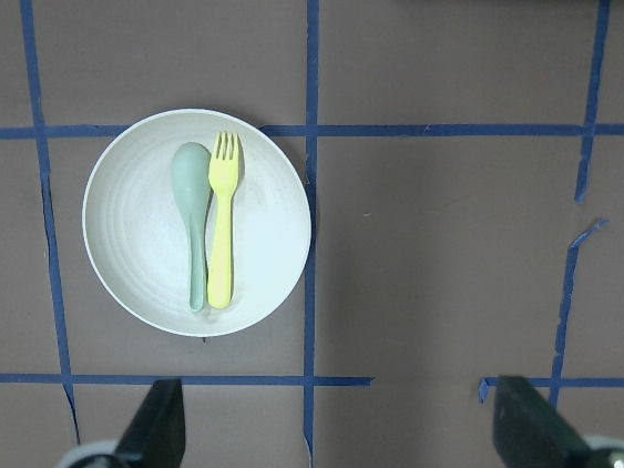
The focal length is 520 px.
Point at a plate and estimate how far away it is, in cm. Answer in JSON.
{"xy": [136, 238], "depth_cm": 47.4}
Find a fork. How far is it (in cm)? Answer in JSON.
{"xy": [222, 223], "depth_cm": 45.9}
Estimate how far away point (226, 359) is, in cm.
50.4
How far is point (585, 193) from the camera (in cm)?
45.8
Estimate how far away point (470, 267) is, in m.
0.47
